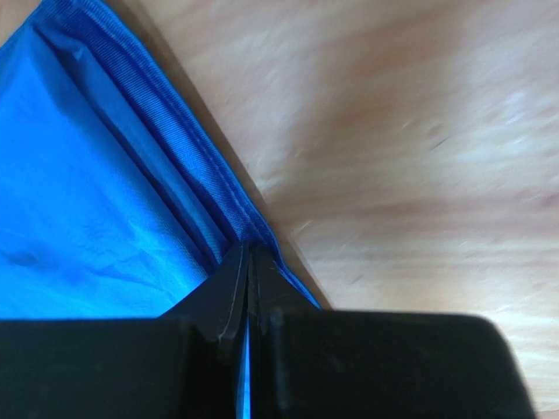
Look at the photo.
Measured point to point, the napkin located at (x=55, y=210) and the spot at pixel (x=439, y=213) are 162 millimeters apart.
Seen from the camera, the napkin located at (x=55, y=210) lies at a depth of 168 millimeters.
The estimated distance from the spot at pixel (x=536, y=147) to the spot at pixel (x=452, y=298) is 61 millimeters.
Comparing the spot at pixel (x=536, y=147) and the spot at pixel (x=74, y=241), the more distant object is the spot at pixel (x=74, y=241).
